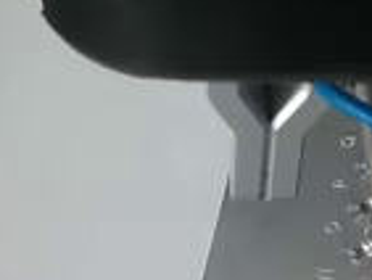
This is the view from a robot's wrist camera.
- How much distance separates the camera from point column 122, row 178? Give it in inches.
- 14.4 in
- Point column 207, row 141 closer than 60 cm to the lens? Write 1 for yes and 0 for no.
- 1
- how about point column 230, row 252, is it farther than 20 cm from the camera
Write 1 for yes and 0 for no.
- 1
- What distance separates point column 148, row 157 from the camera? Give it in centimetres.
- 36.9 cm
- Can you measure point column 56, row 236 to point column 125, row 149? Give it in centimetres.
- 5.1 cm
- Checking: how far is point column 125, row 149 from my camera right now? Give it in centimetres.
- 37.5 cm
